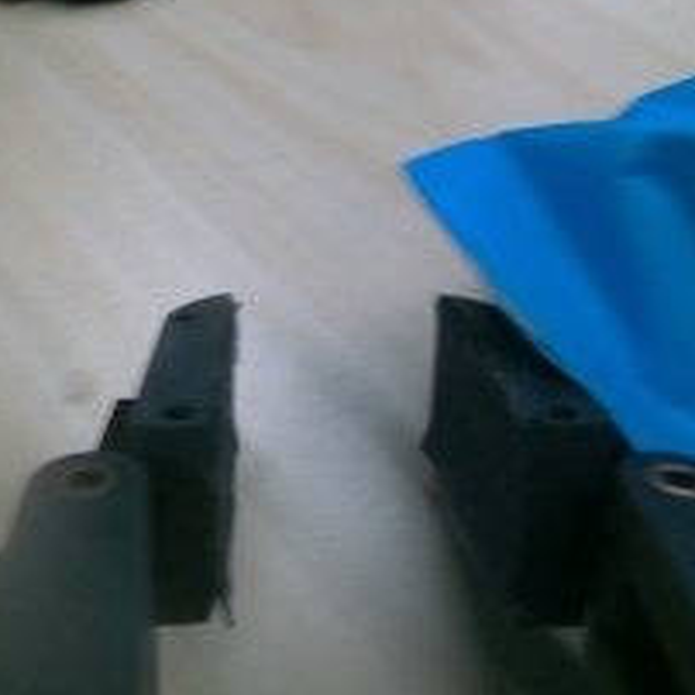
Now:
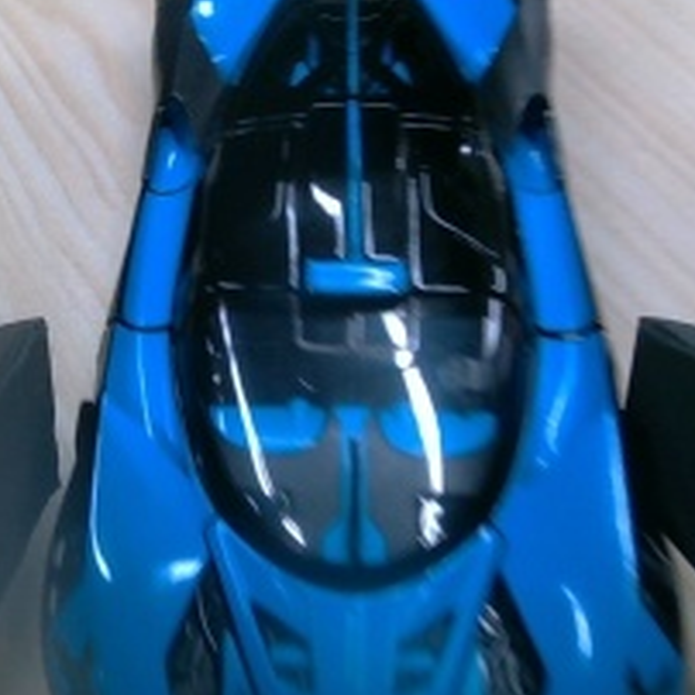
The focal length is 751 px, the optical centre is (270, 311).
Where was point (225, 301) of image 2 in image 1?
out of view
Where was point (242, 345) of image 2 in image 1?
out of view
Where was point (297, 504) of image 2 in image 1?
out of view
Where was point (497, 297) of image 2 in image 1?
out of view
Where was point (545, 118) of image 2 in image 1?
out of view
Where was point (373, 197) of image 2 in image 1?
out of view
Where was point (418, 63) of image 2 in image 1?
out of view
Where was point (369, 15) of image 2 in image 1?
out of view
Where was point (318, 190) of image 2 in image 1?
out of view
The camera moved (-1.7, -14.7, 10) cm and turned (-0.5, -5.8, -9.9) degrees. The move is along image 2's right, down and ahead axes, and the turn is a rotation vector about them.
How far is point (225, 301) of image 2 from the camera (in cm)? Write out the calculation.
Same point in image 1: out of view, so can't triangulate
Depth by eye ≈ 8.3 cm
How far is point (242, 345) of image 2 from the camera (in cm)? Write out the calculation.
Same point in image 1: out of view, so can't triangulate
Depth by eye ≈ 8.0 cm
